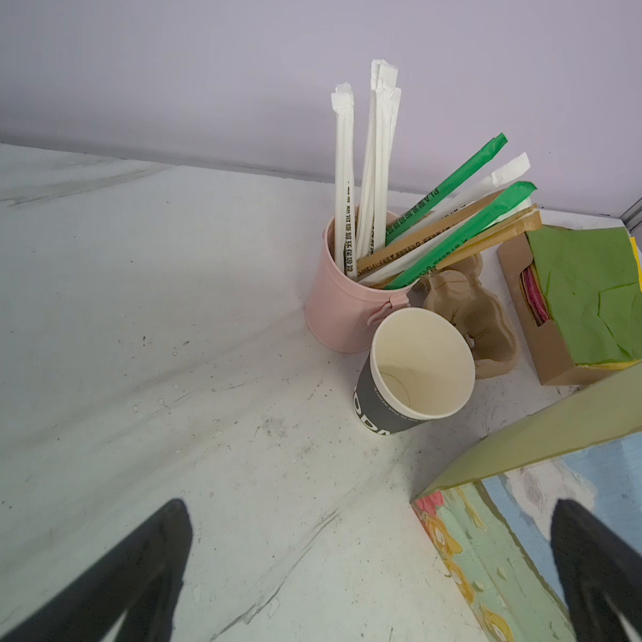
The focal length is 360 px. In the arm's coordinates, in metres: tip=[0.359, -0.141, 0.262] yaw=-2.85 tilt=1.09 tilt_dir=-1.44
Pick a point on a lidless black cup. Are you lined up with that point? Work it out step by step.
Lidless black cup: pixel (413, 372)
Spot straight below the gripper: (278, 564)
Offset right in the picture: about 0.107 m
Offset up in the picture: about 0.151 m
Picture right, in the arm's axes = (cos(yaw), sin(yaw)) = (cos(-2.85), sin(-2.85)) = (-0.958, -0.287)
Picture up, in the arm's axes = (-sin(yaw), cos(yaw)) = (0.287, -0.958)
Move = offset right * picture right + offset up * picture up = 0.107 * (-0.958, -0.287) + 0.151 * (0.287, -0.958) = (-0.059, -0.175) m
Target = tip + move = (0.359, -0.141) + (-0.059, -0.175) = (0.300, -0.316) m
Length of the move = sqrt((-0.059)^2 + (-0.175)^2) = 0.185 m
Lined up (within 0.02 m)? 0.185 >= 0.02, so no
